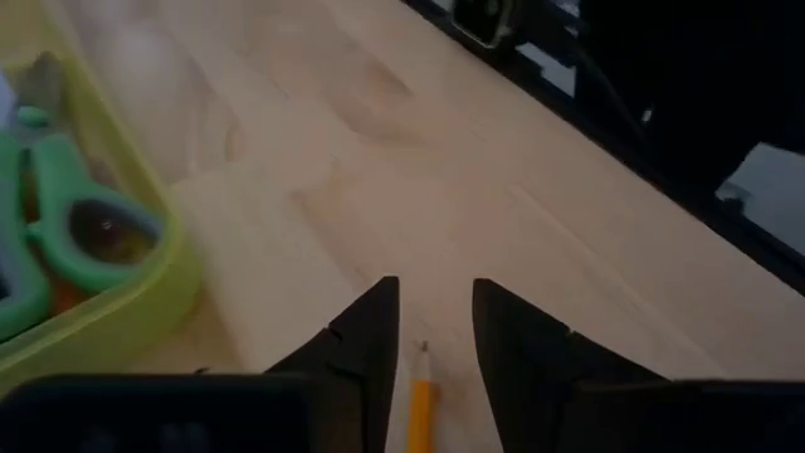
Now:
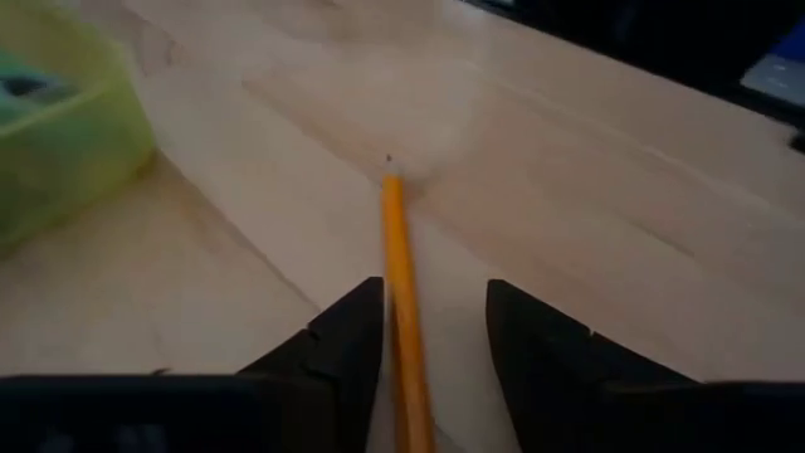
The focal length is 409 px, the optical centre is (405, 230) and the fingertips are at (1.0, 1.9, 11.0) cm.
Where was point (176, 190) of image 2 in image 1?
[214, 332]
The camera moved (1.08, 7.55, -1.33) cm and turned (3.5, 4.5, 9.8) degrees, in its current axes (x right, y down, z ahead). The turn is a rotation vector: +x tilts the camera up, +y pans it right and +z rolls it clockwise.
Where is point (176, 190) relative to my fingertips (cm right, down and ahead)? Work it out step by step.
Match in image 1: (214, 332)
Lens distortion: small
Corrected for the turn = (214, 332) rotated by (-3.5, -4.5, -9.8) degrees = (193, 400)
Disparity in y = 400 − 190 = 210 px
Pixels from centre = 400 − 230 = 170 px
Depth = (focal length × move down − pixels from centre × move ahead) ÷ disparity = (409 × 7.55 − 170 × (-1.33)) ÷ 210 = (3087.95 − (-226.1)) ÷ 210 = 3314.05 ÷ 210 = 15.8 cm
Right of the camera = (x − centre x) × depth ÷ focal length = (176 − 405) × 15.8 ÷ 409 = -8.8 cm
Down from the camera = (y − centre y) × depth ÷ focal length = (190 − 230) × 15.8 ÷ 409 = -1.5 cm
Offset = (right, down, depth) − fingertips = (-8.8, -1.5, 15.8) − (1.0, 1.9, 11.0) = (-9.8, -3.4, 4.8) cm
If I closed now, would that point be between the fingertips? no
